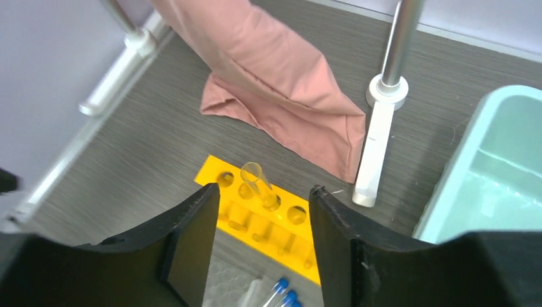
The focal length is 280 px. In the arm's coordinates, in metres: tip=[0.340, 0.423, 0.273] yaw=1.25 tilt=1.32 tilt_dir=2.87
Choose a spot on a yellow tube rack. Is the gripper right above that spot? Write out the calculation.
Yellow tube rack: at (275, 233)
Where the gripper would land: (292, 247)
Gap right in the picture ≈ -0.022 m
Gap up in the picture ≈ 0.019 m
Picture right, in the arm's axes = (cos(yaw), sin(yaw)) = (cos(1.25), sin(1.25)) = (0.315, 0.949)
Picture up, in the arm's axes = (-sin(yaw), cos(yaw)) = (-0.949, 0.315)
Move = gap right * picture right + gap up * picture up = -0.022 * (0.315, 0.949) + 0.019 * (-0.949, 0.315) = (-0.025, -0.015) m
New position = tip + move = (0.340, 0.423) + (-0.025, -0.015) = (0.315, 0.408) m
Length of the move = sqrt((-0.025)^2 + (-0.015)^2) = 0.029 m
Lined up (within 0.02 m)? 0.029 >= 0.02, so no
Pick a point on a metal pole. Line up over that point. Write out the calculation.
Metal pole: at (401, 33)
Where the gripper would land: (292, 247)
Gap right in the picture ≈ 0.143 m
Gap up in the picture ≈ 0.214 m
Picture right, in the arm's axes = (cos(yaw), sin(yaw)) = (cos(1.25), sin(1.25)) = (0.315, 0.949)
Picture up, in the arm's axes = (-sin(yaw), cos(yaw)) = (-0.949, 0.315)
Move = gap right * picture right + gap up * picture up = 0.143 * (0.315, 0.949) + 0.214 * (-0.949, 0.315) = (-0.158, 0.203) m
New position = tip + move = (0.340, 0.423) + (-0.158, 0.203) = (0.182, 0.626) m
Length of the move = sqrt((-0.158)^2 + 0.203^2) = 0.257 m
Lined up before the move (within 0.02 m)? 0.257 >= 0.02, so no
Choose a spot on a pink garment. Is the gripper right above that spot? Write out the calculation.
Pink garment: at (271, 87)
Where the gripper would land: (292, 247)
Gap right in the picture ≈ -0.005 m
Gap up in the picture ≈ 0.139 m
Picture right, in the arm's axes = (cos(yaw), sin(yaw)) = (cos(1.25), sin(1.25)) = (0.315, 0.949)
Picture up, in the arm's axes = (-sin(yaw), cos(yaw)) = (-0.949, 0.315)
Move = gap right * picture right + gap up * picture up = -0.005 * (0.315, 0.949) + 0.139 * (-0.949, 0.315) = (-0.133, 0.039) m
New position = tip + move = (0.340, 0.423) + (-0.133, 0.039) = (0.207, 0.462) m
Length of the move = sqrt((-0.133)^2 + 0.039^2) = 0.139 m
Lined up (within 0.02 m)? 0.139 >= 0.02, so no
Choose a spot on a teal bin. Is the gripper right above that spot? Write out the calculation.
Teal bin: at (486, 198)
Where the gripper would land: (292, 247)
Gap right in the picture ≈ 0.257 m
Gap up in the picture ≈ 0.056 m
Picture right, in the arm's axes = (cos(yaw), sin(yaw)) = (cos(1.25), sin(1.25)) = (0.315, 0.949)
Picture up, in the arm's axes = (-sin(yaw), cos(yaw)) = (-0.949, 0.315)
Move = gap right * picture right + gap up * picture up = 0.257 * (0.315, 0.949) + 0.056 * (-0.949, 0.315) = (0.028, 0.262) m
New position = tip + move = (0.340, 0.423) + (0.028, 0.262) = (0.368, 0.685) m
Length of the move = sqrt(0.028^2 + 0.262^2) = 0.263 m
Lined up (within 0.02 m)? 0.263 >= 0.02, so no
